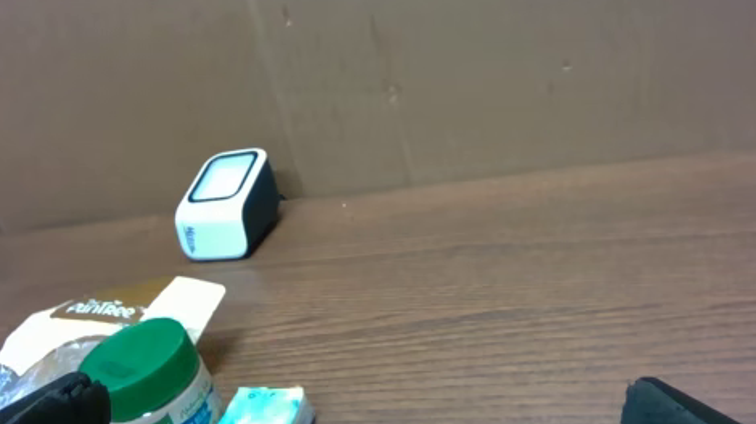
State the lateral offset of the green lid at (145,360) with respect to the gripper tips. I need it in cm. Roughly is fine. 14 cm to the left
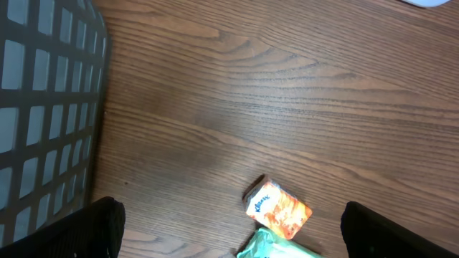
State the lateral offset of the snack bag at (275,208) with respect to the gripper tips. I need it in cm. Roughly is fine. 6 cm to the right
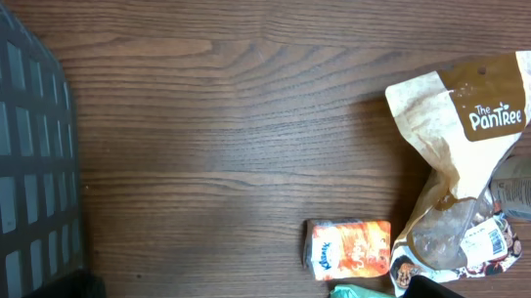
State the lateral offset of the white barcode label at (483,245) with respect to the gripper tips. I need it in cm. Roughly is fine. 22 cm to the right
